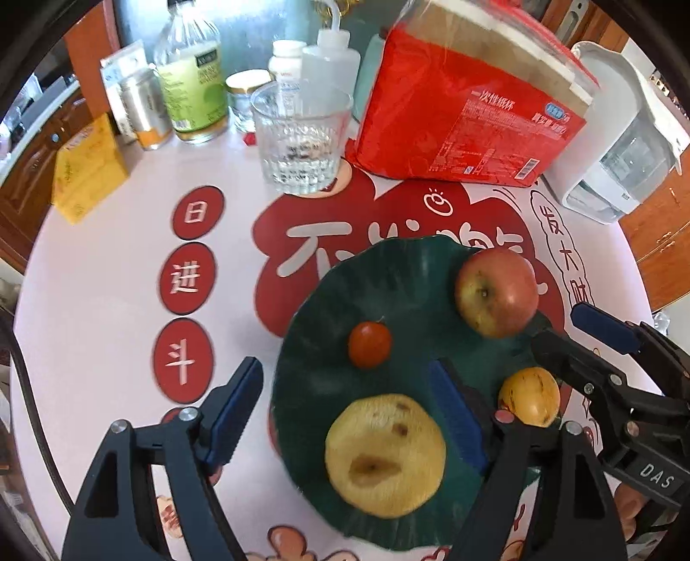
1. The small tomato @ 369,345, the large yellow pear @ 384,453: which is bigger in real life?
The large yellow pear.
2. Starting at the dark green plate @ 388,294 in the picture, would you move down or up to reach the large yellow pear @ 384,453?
Down.
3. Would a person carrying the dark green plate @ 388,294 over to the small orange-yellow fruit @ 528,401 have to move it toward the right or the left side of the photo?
Right.
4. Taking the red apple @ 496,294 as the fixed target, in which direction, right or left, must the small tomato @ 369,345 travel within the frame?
Right.
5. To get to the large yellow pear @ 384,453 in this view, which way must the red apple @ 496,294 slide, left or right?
Left.
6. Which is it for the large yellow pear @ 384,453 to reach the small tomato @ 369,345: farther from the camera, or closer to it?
Farther.
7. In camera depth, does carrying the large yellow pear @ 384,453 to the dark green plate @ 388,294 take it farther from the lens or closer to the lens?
Farther.
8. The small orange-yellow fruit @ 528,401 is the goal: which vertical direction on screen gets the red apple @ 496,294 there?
Down.
